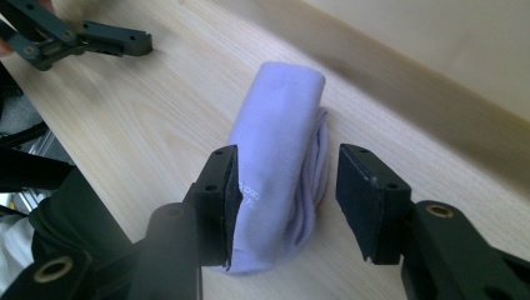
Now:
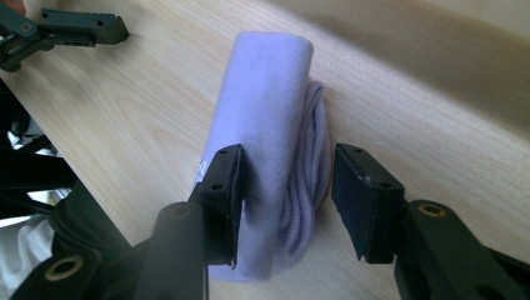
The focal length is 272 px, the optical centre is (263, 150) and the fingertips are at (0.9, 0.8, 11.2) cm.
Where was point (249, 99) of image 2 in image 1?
[270, 113]
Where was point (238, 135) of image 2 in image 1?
[255, 141]
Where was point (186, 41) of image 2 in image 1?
[207, 62]
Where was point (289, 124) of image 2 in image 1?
[304, 134]
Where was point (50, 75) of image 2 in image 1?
[66, 77]
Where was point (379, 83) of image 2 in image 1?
[369, 114]
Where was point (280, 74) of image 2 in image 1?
[300, 96]
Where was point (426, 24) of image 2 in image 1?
[406, 73]
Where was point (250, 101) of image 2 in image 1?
[271, 115]
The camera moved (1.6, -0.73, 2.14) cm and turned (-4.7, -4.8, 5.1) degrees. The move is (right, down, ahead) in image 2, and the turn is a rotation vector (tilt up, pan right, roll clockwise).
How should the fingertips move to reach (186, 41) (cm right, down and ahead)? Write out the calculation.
Match in image 1: (207, 62)
Lens distortion: small
With the camera's turn undone = (207, 62) rotated by (4.7, 4.8, -5.1) degrees = (220, 43)
Shift in x = 220 - 186 = 34 px
Pixels from centre = 220 - 263 = -43 px
Depth = (focal length * move right - pixels from centre * move ahead) / shift = (272 * 1.6 - (-43) * 2.14) / 34 = (435.2 - (-92.02)) / 34 = 527.22 / 34 = 15.5 cm
Right of the camera = (x - centre x) * depth / focal length = (186 - 263) * 15.5 / 272 = -4.4 cm
Down from the camera = (y - centre y) * depth / focal length = (41 - 150) * 15.5 / 272 = -6.2 cm
Offset = (right, down, depth) - fingertips = (-4.4, -6.2, 15.5) - (0.9, 0.8, 11.2) = (-5.3, -7.0, 4.3) cm
Is that point where the fingertips would close? no
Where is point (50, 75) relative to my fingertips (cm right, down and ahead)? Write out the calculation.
Match in image 1: (66, 77)
Lens distortion: small
With the camera's turn undone = (66, 77) rotated by (4.7, 4.8, -5.1) degrees = (89, 74)
Shift in x = 89 - 50 = 39 px
Pixels from centre = 89 - 263 = -174 px
Depth = (focal length * move right - pixels from centre * move ahead) / shift = (272 * 1.6 - (-174) * 2.14) / 39 = (435.2 - (-372.36)) / 39 = 807.56 / 39 = 20.7 cm
Right of the camera ~ -16.4 cm
Down from the camera ~ -5.8 cm
Offset = (right, down, depth) - fingertips = (-16.4, -5.8, 20.7) - (0.9, 0.8, 11.2) = (-17.3, -6.6, 9.5) cm
Is that point where the fingertips would close? no
